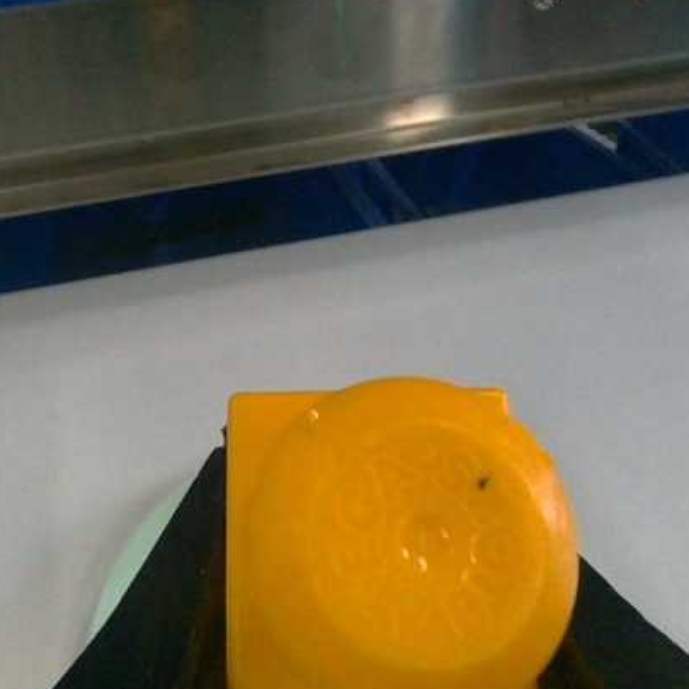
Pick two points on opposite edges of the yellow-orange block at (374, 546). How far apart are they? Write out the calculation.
True span ≈ 3.6 cm
Edge pixels: (227, 546), (577, 546)
Span in the image = 577 - 227 = 350 px
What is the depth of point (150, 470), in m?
0.34
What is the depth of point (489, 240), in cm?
45.3
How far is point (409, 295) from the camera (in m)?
0.42
